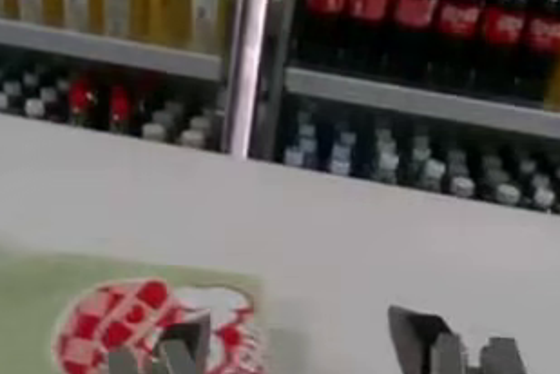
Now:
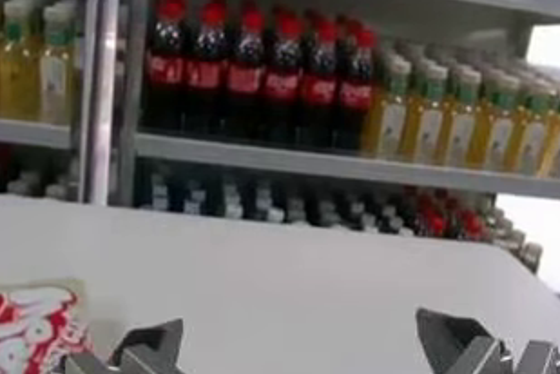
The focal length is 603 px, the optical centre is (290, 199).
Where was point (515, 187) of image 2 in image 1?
out of view
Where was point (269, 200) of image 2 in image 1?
[427, 150]
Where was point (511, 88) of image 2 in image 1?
out of view
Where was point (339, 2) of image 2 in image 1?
out of view
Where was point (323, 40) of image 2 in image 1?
out of view
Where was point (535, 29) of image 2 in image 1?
out of view
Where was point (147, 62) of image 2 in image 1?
out of view
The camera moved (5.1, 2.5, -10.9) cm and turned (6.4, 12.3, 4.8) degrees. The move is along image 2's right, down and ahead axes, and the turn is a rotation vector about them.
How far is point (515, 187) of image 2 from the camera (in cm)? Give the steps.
Same point in image 1: out of view, so can't triangulate
Depth by eye ≈ 120.4 cm
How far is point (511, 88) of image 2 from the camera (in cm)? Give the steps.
Same point in image 1: out of view, so can't triangulate
Depth by eye ≈ 116.0 cm
